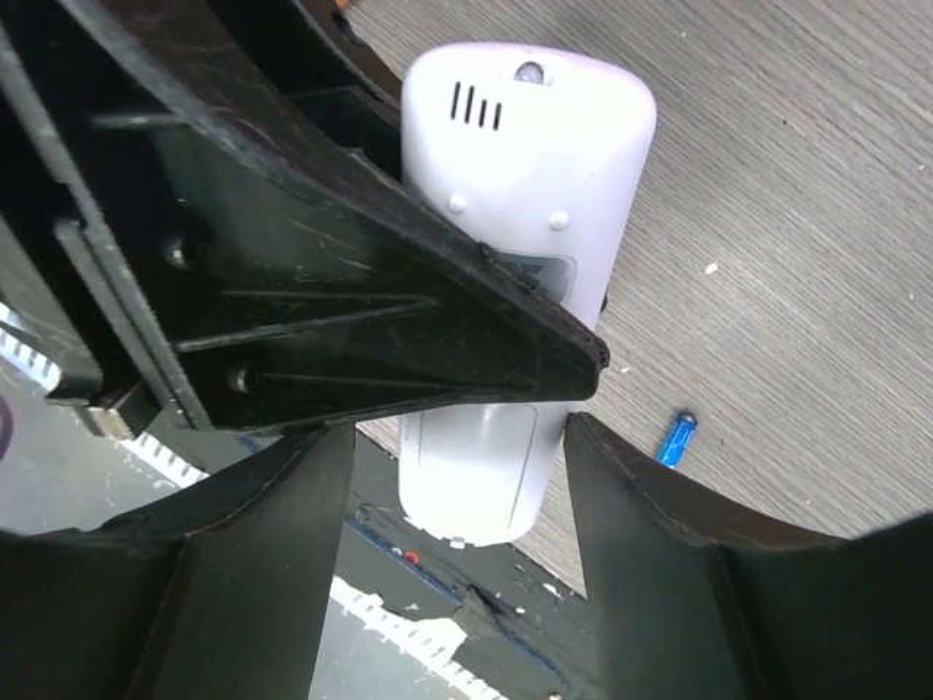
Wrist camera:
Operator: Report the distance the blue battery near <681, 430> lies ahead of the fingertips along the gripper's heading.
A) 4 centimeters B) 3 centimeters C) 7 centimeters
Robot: C)
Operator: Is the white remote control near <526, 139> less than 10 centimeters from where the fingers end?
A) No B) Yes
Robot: B)
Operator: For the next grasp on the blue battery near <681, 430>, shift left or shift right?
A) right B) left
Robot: A)
